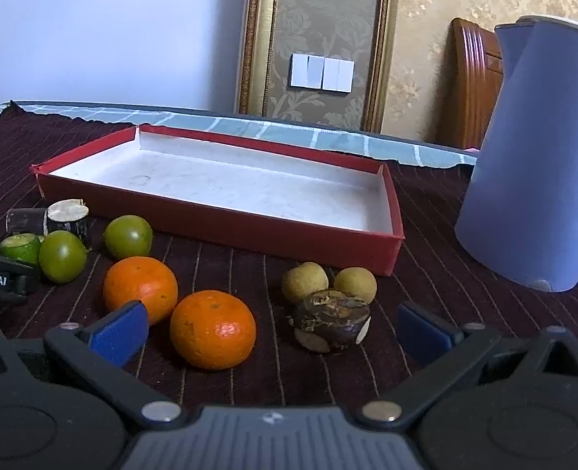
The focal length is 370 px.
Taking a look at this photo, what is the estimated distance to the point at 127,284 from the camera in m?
0.188

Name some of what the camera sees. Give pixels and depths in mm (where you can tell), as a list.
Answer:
- blue electric kettle (552, 155): 242 mm
- brown water chestnut (331, 319)

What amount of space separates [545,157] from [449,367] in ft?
0.857

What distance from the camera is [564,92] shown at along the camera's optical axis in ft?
0.725

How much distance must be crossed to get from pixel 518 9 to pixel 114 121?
4.430 feet

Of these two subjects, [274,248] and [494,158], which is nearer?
[274,248]

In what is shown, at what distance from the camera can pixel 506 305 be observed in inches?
9.78

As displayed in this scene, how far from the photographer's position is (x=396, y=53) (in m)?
1.003

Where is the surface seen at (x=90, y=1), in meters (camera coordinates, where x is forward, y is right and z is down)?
(0.814, -0.567, -0.664)

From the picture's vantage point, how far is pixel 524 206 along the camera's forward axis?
0.880ft

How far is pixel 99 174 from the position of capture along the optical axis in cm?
37.3

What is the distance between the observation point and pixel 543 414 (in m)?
0.049

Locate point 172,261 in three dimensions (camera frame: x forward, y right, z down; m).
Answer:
(0.257, -0.082, 0.019)

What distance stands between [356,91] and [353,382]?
3.124 ft

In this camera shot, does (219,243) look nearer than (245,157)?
Yes

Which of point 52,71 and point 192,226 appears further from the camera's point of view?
point 52,71

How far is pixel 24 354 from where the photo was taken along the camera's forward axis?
0.230ft

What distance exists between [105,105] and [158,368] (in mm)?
752
